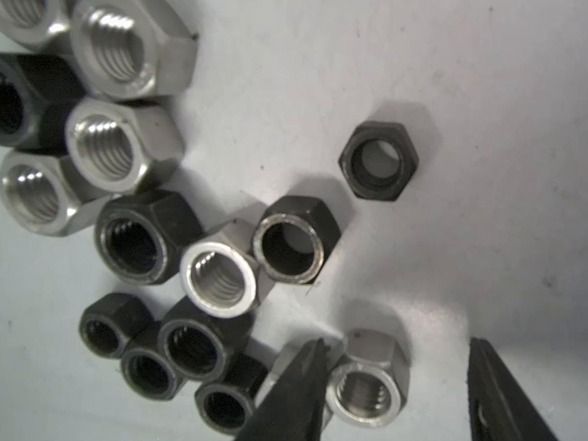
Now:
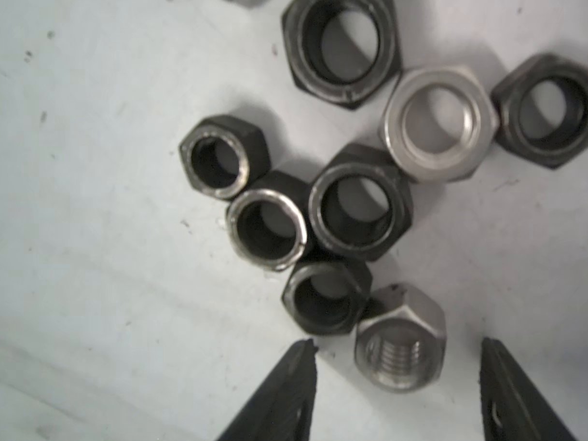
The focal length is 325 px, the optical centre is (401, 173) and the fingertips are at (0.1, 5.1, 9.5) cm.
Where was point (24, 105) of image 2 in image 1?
out of view
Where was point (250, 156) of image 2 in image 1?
[121, 325]
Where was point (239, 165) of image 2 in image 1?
[116, 334]
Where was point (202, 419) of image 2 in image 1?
out of view
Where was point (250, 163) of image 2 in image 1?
[124, 329]
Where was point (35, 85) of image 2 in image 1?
out of view
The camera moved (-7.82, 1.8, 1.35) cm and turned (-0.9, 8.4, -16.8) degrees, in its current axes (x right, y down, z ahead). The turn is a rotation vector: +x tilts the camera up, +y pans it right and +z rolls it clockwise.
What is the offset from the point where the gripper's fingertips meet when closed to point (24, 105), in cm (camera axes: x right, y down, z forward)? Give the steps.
In image 1: out of view, so can't triangulate
Depth ≈ 8.5 cm
Right of the camera = (x - centre x) * depth / focal length = (24 - 401) * 8.5 / 325 = -9.9 cm
Down from the camera = (y - centre y) * depth / focal length = (105 - 173) * 8.5 / 325 = -1.8 cm
From the fingertips = (right, down, depth) - fingertips = (-9.9, -1.8, 8.5) - (0.1, 5.1, 9.5) = (-10.0, -6.9, -1.0) cm
Would the fingertips close on that exact spot? no
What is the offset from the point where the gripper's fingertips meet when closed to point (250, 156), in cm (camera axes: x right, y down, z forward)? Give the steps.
In image 1: (121, 325)
Lens distortion: small
Without the rotation = (121, 325) rotated by (0.9, -8.4, 16.8) degrees = (-12, 235)
Disparity in x = -12 - 250 = -262 px
Pixels from centre = -12 - 401 = -413 px
Depth = (focal length * move right - pixels from centre * move ahead) / disparity = (325 * (-7.82) - (-413) * 1.35) / (-262) = (-2541.5 - (-557.55)) / (-262) = -1983.95 / (-262) = 7.6 cm
Right of the camera = (x - centre x) * depth / focal length = (250 - 401) * 7.6 / 325 = -3.5 cm
Down from the camera = (y - centre y) * depth / focal length = (156 - 173) * 7.6 / 325 = -0.4 cm
From the fingertips = (right, down, depth) - fingertips = (-3.5, -0.4, 7.6) - (0.1, 5.1, 9.5) = (-3.6, -5.5, -1.9) cm
Would the fingertips close on that exact spot? no
